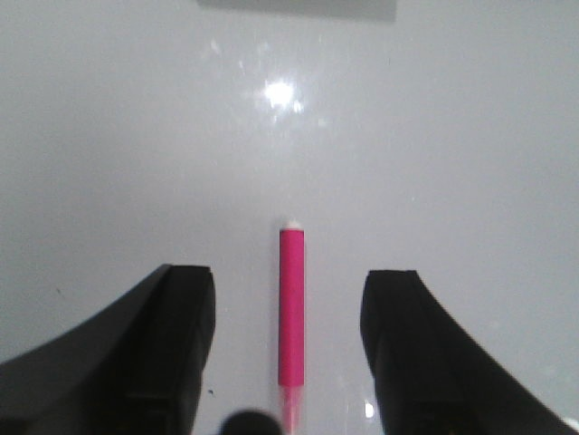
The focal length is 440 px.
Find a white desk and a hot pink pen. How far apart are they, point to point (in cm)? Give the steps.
White desk: pixel (434, 136), depth ≈ 29.9 cm
Hot pink pen: pixel (292, 308), depth ≈ 27.5 cm
Gap across the image ≈ 14.5 cm
Depth gap = 29.9 − 27.5 = 2.4 cm
Total distance = √(gap across the image² + depth gap²) = √(14.5² + 2.4²) = 14.7 cm
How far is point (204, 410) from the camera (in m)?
0.27
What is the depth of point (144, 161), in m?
0.31
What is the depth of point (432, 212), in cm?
28.6
